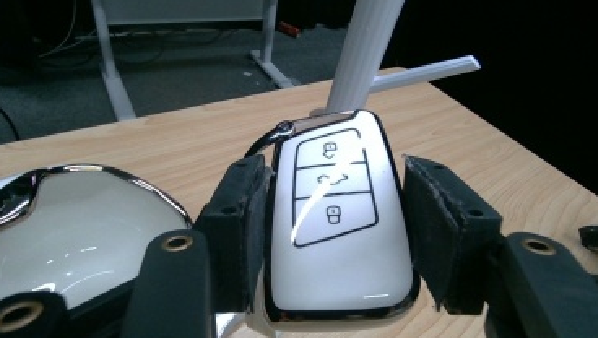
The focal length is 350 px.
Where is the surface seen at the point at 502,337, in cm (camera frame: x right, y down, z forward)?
(3.7, 3.1, 6.4)

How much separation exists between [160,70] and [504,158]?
157.3cm

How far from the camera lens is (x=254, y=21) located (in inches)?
82.23

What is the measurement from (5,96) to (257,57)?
3.586ft

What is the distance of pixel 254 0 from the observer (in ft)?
5.34

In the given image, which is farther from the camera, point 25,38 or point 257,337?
point 25,38

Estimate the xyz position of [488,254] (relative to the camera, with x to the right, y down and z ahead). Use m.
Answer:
(0.038, 0.017, 0.070)

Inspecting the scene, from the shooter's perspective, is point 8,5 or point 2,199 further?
point 8,5

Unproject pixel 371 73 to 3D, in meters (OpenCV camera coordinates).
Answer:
(0.035, -0.046, 0.169)

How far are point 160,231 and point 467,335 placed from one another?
0.26 meters

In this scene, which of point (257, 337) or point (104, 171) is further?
point (257, 337)

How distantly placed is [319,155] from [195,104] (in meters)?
1.50

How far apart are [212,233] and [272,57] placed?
2.02 metres

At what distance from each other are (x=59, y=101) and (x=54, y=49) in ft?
1.21

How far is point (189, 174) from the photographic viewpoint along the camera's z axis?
14.54 inches

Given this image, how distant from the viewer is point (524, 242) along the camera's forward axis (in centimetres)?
6.5

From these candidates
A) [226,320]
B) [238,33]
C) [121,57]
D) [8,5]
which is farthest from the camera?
[238,33]

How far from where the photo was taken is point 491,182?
17.58 inches

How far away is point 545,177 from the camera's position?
0.47m

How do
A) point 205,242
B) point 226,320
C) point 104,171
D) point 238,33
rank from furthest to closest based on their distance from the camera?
1. point 238,33
2. point 226,320
3. point 104,171
4. point 205,242

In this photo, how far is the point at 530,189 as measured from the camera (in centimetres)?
44.9

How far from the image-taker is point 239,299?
0.08 meters

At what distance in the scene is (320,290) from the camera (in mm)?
85
